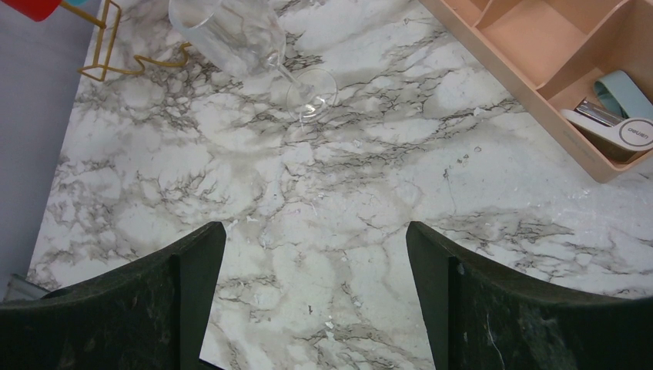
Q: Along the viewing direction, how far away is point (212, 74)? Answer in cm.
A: 49
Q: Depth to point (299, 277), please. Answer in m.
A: 0.36
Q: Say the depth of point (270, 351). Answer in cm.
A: 36
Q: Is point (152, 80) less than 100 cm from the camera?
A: yes
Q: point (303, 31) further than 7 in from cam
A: yes
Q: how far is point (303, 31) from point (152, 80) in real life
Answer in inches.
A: 11
